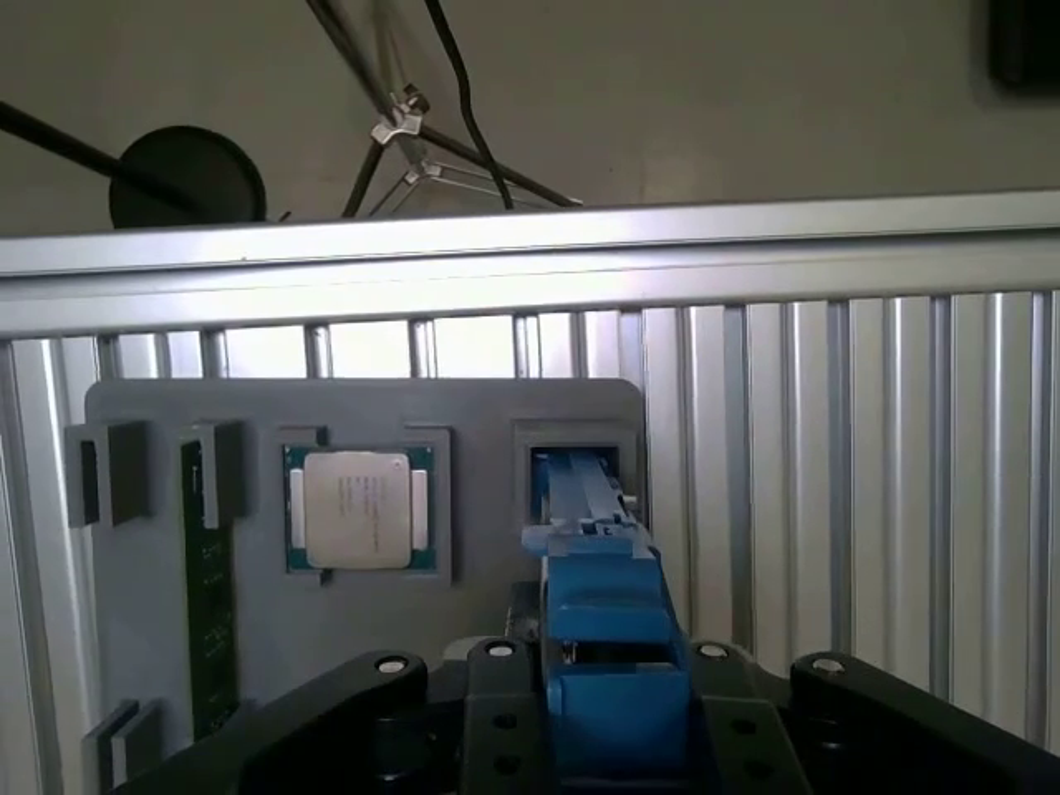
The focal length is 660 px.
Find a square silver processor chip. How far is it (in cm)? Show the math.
Location: (358, 492)
Edges: (357, 451), (357, 568)
Span in pixels = 568 - 451 = 117 px
Actual span ~ 4.2 cm
Depth = focal length * actual span / span in pixels = 660 * 4.2 / 117 = 23.7 cm
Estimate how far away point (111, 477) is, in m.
0.221
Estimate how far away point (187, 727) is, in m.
0.231
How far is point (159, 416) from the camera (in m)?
0.240
